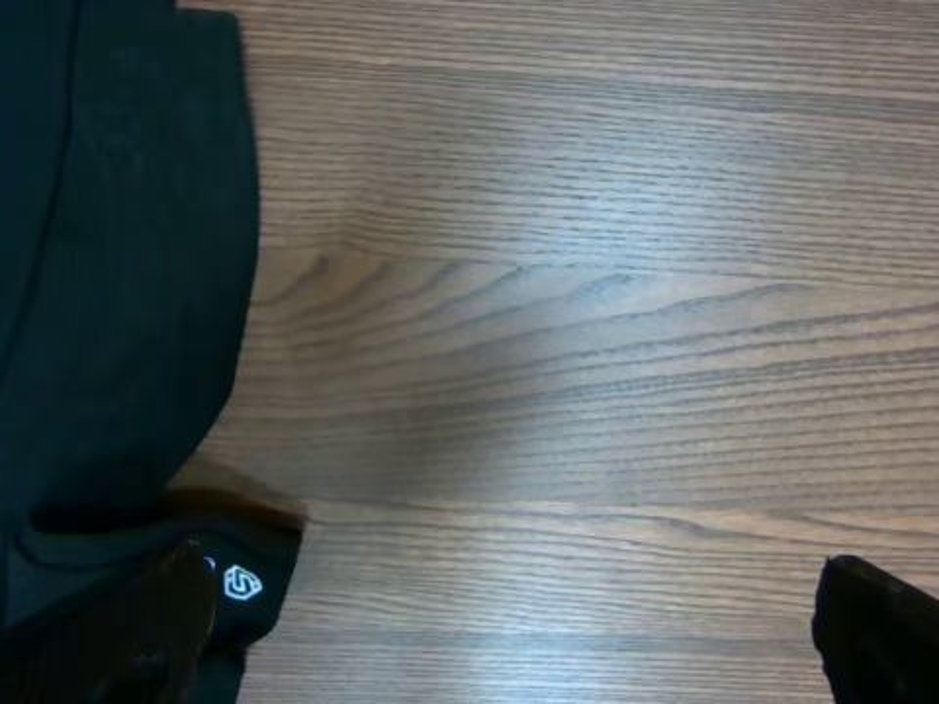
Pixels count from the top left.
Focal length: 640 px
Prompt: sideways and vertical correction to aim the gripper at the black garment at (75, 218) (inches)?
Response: Left by 7.9 inches, up by 0.1 inches

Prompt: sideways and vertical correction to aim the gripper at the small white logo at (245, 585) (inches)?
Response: Left by 5.3 inches, down by 6.6 inches

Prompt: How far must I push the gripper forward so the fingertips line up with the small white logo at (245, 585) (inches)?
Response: 6.2 inches

